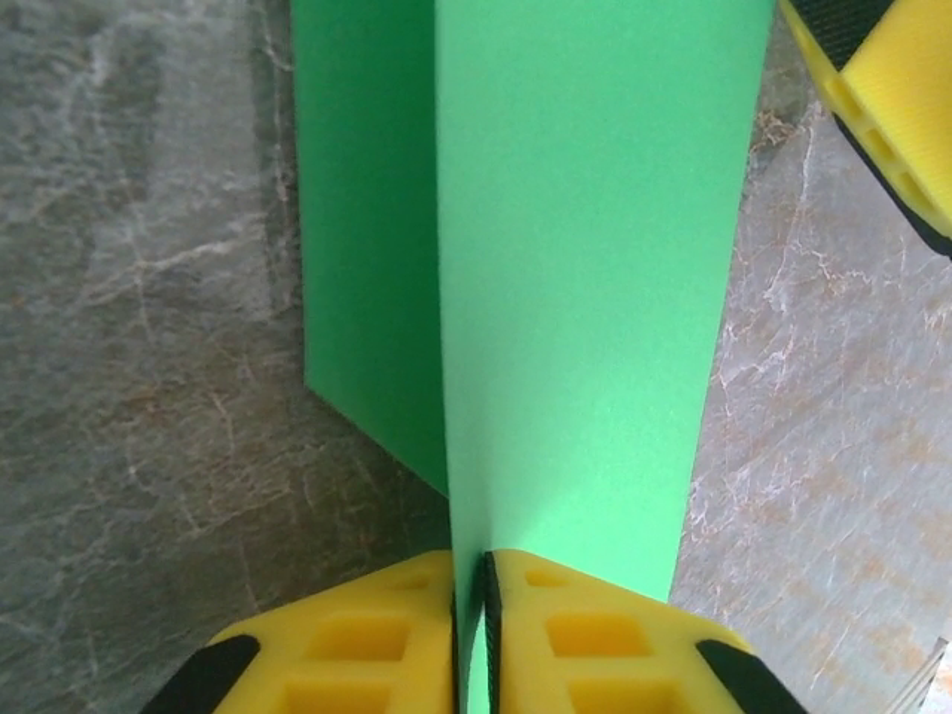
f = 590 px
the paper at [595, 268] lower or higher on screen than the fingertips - Higher
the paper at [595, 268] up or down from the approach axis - Up
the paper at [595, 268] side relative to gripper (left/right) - Right
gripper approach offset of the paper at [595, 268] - 3 cm
